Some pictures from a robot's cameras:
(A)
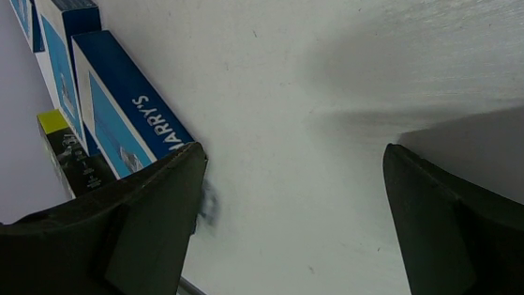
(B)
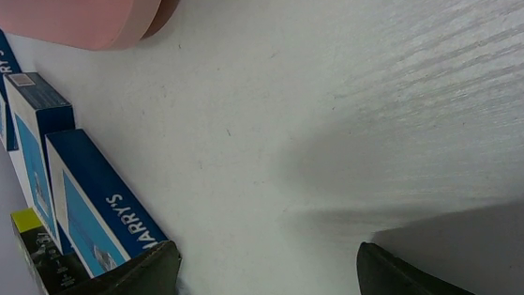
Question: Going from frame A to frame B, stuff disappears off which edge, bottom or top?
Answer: bottom

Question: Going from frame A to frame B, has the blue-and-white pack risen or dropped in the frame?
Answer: dropped

